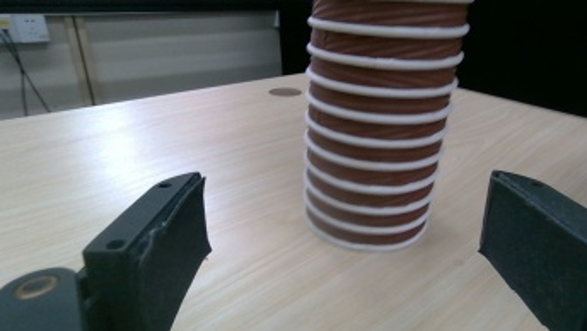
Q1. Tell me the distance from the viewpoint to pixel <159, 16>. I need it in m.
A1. ~1.447 meters

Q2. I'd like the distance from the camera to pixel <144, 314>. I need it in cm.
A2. ~6.9 centimeters

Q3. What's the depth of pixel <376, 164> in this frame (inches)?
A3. ~7.8 inches

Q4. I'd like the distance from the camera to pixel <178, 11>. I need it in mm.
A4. ~1448 millimeters

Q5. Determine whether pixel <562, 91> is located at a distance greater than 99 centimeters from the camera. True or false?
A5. False

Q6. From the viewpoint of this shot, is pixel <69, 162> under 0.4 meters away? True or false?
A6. True

